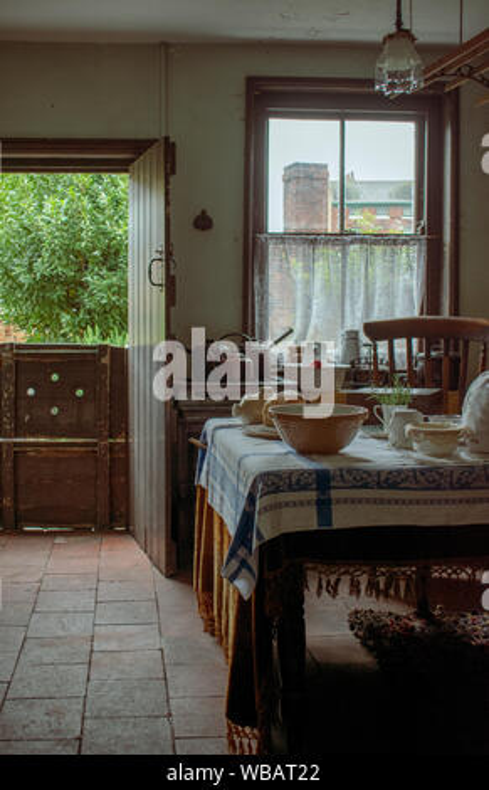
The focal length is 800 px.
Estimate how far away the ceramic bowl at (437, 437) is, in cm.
197.9
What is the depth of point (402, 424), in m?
2.143
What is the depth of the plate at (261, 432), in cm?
237.9
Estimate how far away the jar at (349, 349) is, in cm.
468.0
